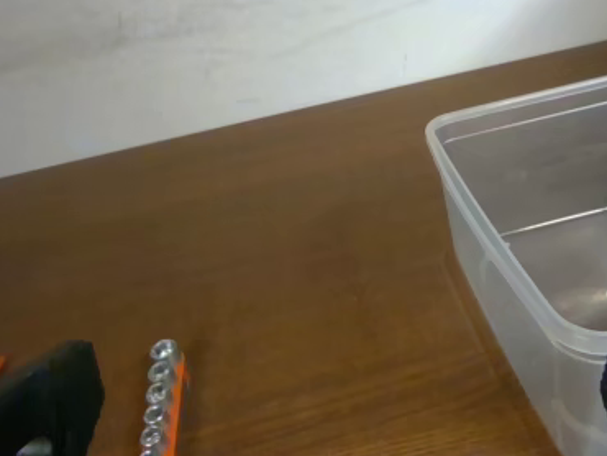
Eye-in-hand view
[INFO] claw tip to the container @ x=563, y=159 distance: 29cm
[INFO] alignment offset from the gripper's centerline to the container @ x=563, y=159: right by 14cm and down by 7cm
